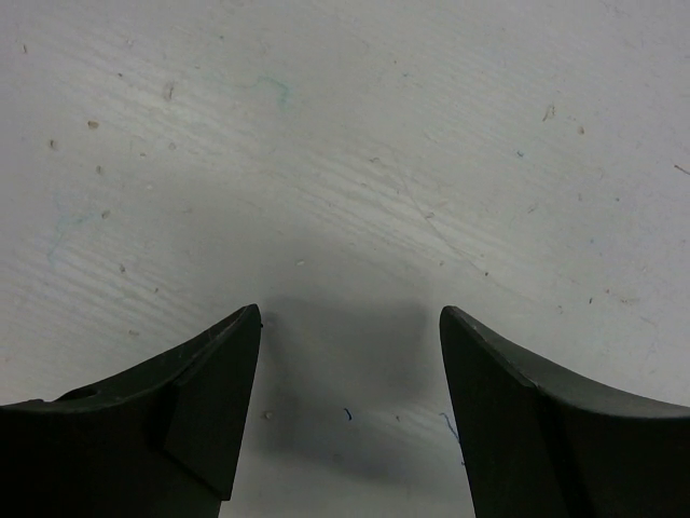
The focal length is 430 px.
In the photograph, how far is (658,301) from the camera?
0.175 m

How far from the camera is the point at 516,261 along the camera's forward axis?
0.168m

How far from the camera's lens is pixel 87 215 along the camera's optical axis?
0.151m

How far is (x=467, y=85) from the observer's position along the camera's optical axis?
16.2 centimetres

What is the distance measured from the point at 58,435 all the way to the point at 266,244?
11.2 centimetres

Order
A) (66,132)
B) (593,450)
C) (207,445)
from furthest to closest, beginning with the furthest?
(66,132) > (207,445) > (593,450)

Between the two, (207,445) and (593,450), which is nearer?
(593,450)

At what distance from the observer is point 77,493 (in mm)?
57

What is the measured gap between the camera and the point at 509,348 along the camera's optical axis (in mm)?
103

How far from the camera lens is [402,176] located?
16.1cm

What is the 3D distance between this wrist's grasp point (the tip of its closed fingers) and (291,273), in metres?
0.028

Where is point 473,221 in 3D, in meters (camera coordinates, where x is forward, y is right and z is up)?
(0.165, 0.047, 0.017)

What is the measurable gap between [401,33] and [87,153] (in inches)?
4.82

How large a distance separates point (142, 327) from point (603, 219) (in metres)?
0.184

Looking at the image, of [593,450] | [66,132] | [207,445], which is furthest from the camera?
[66,132]

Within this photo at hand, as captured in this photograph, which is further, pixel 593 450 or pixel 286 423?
pixel 286 423

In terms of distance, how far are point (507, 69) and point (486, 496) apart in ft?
0.486

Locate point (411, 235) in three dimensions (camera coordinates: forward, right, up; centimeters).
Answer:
(16.3, 2.2, 1.1)

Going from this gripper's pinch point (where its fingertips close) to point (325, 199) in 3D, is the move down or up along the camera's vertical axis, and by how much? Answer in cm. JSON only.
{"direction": "up", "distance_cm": 4.3}

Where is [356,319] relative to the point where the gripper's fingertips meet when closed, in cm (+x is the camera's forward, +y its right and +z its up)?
(1.3, 0.2, -0.3)

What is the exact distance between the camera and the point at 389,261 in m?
0.163

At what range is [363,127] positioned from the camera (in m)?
0.159

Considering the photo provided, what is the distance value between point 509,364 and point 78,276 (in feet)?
0.482

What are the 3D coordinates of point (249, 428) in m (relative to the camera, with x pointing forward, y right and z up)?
(0.161, -0.040, -0.062)

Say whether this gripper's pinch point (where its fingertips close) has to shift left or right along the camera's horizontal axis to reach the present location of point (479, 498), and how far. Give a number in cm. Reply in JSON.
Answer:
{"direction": "right", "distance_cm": 3.3}

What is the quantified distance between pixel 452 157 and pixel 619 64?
0.259 feet
